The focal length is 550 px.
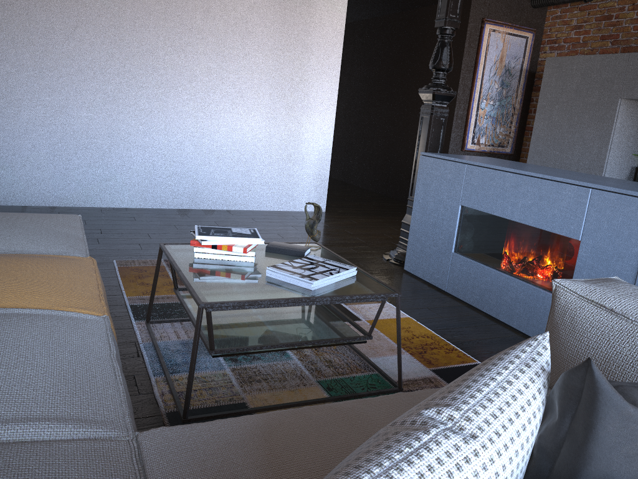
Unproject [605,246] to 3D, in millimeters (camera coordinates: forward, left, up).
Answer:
(2473, -1284, -16)

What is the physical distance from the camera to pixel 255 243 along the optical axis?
90.3 inches

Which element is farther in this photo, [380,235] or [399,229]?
[399,229]

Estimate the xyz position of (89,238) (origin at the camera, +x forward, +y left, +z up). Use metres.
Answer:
(3.91, 1.62, 0.03)

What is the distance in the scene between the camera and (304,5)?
528 cm

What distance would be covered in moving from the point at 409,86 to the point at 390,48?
764 millimetres

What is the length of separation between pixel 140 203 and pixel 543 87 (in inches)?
164

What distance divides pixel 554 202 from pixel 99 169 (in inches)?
150

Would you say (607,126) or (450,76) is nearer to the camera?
(607,126)

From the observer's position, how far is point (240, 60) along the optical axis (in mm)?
5163

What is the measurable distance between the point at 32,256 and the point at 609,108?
488cm

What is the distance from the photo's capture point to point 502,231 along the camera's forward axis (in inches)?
121

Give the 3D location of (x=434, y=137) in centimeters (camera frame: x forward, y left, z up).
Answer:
(396, -83, 76)

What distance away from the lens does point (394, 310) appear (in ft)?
10.1

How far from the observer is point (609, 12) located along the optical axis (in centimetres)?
577

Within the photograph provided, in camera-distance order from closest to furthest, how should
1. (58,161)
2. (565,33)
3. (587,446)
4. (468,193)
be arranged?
(587,446), (468,193), (58,161), (565,33)

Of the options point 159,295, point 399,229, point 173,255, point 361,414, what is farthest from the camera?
point 399,229

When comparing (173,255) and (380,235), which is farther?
(380,235)

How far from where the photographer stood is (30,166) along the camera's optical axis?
184 inches

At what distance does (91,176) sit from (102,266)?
185 centimetres

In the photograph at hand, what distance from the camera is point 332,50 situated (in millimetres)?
5513

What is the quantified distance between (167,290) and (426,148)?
6.83ft

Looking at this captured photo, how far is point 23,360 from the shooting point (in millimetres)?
1265
